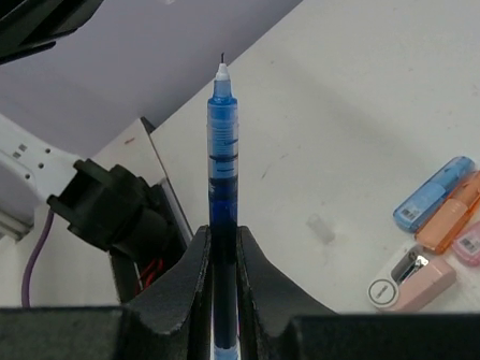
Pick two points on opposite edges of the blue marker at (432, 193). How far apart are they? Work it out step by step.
Actual span ~ 8.6 cm
Edge pixels: (400, 226), (468, 158)
Span in pixels = sqrt((468 - 400)**2 + (226 - 158)**2) = 96 px
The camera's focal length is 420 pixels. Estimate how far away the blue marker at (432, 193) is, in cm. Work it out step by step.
Distance = focal length * actual span / span in pixels = 420 * 8.6 / 96 = 37.6 cm
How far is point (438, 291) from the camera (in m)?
0.331
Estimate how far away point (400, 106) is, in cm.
46.1
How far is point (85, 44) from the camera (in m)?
0.654
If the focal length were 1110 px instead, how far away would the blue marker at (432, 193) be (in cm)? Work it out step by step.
Distance = focal length * actual span / span in pixels = 1110 * 8.6 / 96 = 99.4 cm
